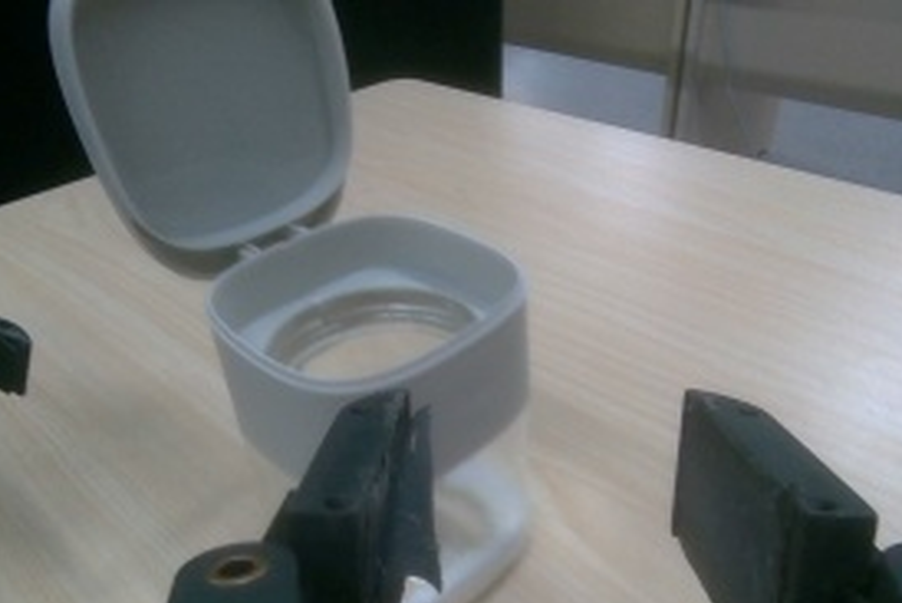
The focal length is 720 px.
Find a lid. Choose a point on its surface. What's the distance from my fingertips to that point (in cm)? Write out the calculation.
Where the fingertips would meet: at (536, 437), depth ≈ 11.2 cm
Lid: at (202, 80), depth ≈ 18.5 cm
Forward = object depth − fingertip depth = 18.5 − 11.2 = 7.3 cm
Right of the fingertips ≈ -8.1 cm
Down from the fingertips ≈ -8.8 cm
Distance = √(forward² + right² + down²) = √(7.3² + (-8.1)² + (-8.8)²) = 14.0 cm
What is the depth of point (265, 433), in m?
0.179
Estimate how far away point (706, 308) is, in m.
0.357
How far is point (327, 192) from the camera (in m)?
0.218
